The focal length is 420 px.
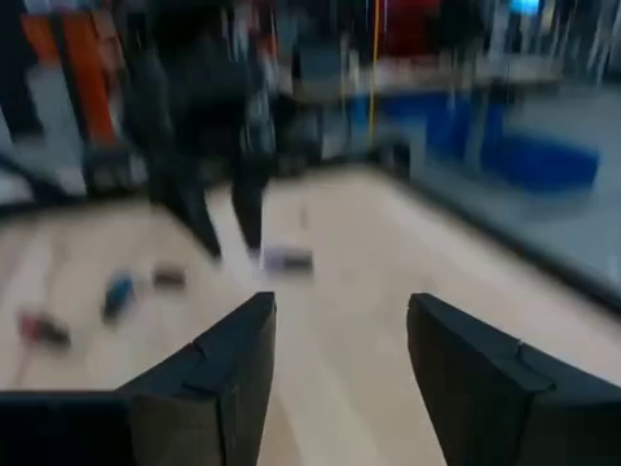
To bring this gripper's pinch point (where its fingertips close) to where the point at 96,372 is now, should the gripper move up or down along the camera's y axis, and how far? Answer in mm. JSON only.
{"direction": "down", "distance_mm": 92}

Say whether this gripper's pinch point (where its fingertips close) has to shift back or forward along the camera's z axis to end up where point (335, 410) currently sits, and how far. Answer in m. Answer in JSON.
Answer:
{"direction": "forward", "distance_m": 0.183}

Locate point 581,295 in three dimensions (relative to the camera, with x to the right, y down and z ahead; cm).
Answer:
(25.8, 6.0, 40.3)

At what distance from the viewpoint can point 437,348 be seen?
8.7cm

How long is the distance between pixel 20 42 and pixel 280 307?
3827 mm

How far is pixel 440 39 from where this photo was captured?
144.83 inches

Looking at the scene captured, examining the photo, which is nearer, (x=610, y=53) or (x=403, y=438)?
(x=403, y=438)

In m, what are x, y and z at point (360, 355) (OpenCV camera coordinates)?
(0.040, 0.099, 0.341)

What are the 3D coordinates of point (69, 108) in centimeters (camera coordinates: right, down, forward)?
(-133.0, -68.7, 225.8)

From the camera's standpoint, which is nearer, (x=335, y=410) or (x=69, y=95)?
(x=335, y=410)

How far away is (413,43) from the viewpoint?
3867mm

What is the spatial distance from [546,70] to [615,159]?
1179mm

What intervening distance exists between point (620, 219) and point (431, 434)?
8.938 feet

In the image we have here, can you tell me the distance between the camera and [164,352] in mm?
348

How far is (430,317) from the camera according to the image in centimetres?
9.0

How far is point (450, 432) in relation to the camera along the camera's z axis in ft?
0.271

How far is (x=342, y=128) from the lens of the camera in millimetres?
3733

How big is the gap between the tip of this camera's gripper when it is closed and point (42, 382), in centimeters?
31.7

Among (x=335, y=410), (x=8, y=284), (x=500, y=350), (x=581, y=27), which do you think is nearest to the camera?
(x=500, y=350)

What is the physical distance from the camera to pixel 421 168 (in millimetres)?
3285

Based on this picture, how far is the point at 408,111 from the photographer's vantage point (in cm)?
362.0

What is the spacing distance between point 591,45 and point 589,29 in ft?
0.681

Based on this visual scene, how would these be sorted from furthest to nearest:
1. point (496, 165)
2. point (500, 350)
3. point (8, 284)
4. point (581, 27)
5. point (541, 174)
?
point (581, 27), point (496, 165), point (541, 174), point (8, 284), point (500, 350)

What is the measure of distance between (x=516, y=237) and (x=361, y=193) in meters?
0.240

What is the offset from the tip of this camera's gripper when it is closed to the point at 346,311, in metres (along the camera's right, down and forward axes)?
(0.026, 0.054, 0.284)

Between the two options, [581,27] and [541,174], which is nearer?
[541,174]

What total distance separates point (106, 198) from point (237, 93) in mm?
431
